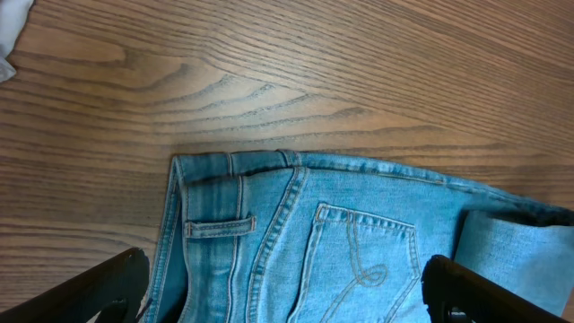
Q: Where does the pocket sit, left or right, with respect to the gripper?
(A) right (B) left
A: A
Q: Where does the denim at pixel (x=303, y=233) sit, left or right, with respect to the gripper?
(A) left (B) right
A: B
Q: In the direction the gripper is pointing, how far off is the pocket?
(A) 2.9 in (B) 5.0 in (C) 1.6 in
A: B
Q: Tell me whether the jaws would still fall short of the denim at pixel (x=303, y=233) once pushed 2 in along their axis.
(A) No (B) Yes
A: B
